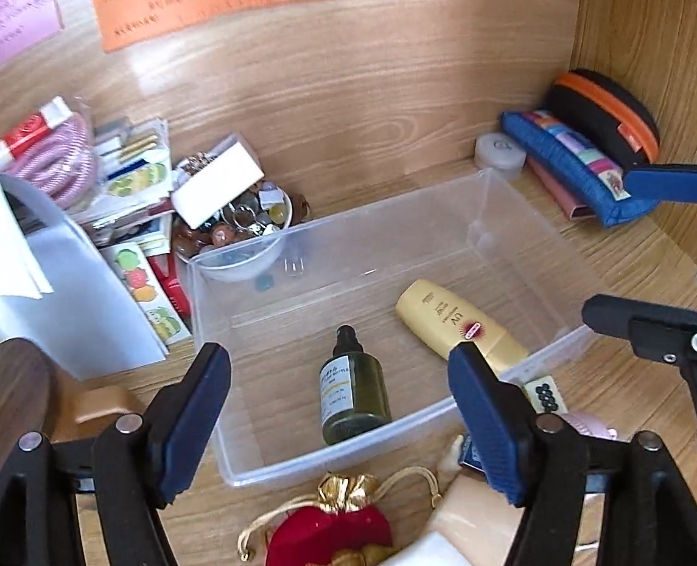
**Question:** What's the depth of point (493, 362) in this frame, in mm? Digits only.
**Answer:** 239

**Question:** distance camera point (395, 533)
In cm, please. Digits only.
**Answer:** 19.7

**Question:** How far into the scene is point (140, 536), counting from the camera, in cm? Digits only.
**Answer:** 4.5

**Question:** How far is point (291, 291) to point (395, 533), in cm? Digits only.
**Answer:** 21.0

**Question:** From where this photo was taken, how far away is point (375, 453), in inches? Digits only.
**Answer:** 8.7

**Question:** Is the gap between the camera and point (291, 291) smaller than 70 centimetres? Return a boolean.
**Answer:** true

